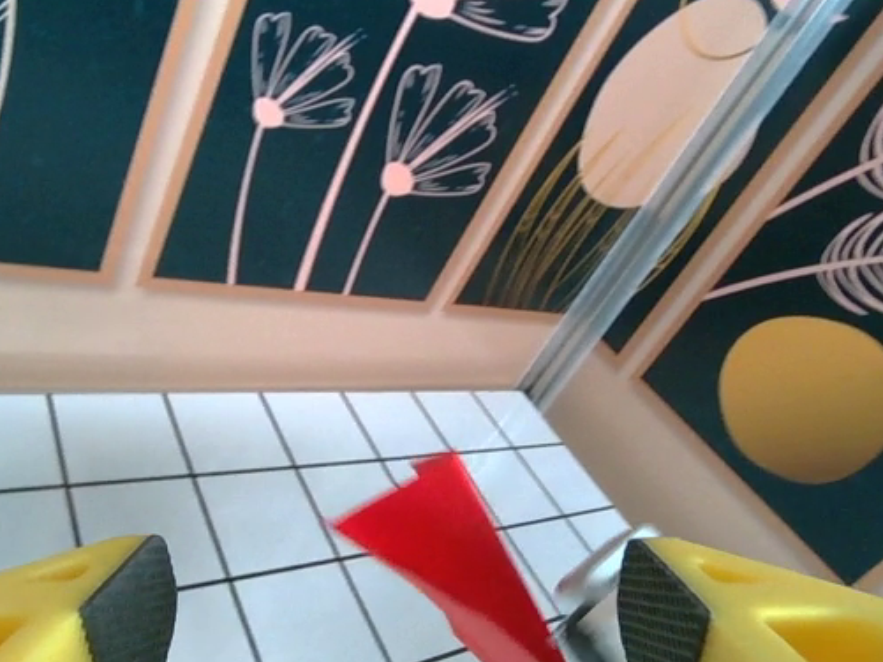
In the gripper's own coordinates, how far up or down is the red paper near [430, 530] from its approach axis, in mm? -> down by 167mm
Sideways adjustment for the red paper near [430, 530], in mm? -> right by 19mm
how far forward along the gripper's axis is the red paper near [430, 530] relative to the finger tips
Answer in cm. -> ~18.3cm
